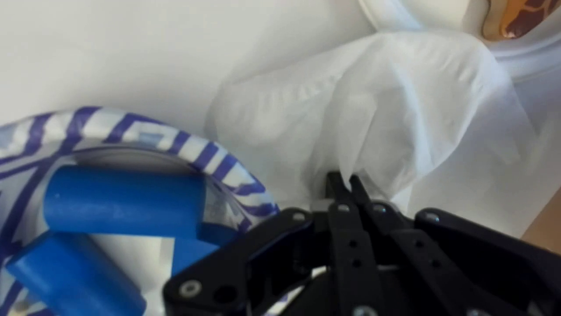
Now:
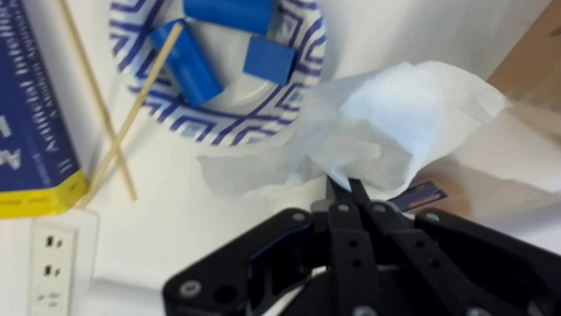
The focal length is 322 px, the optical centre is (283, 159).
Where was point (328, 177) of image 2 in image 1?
moved
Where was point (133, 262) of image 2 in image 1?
out of view
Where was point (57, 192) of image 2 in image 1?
out of view
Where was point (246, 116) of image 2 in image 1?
out of view
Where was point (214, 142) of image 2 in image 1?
out of view
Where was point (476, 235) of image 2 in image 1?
on the gripper
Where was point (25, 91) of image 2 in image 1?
out of view
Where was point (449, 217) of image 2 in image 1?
on the gripper
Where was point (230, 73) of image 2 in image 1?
[155, 274]
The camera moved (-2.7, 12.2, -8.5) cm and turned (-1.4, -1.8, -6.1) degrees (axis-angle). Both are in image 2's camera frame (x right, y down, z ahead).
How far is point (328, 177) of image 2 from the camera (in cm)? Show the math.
Match in image 1: it moved, so can't triangulate
Estimated depth ≈ 16.1 cm
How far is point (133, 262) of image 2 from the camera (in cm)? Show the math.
Match in image 1: out of view, so can't triangulate
Estimated depth ≈ 34.3 cm
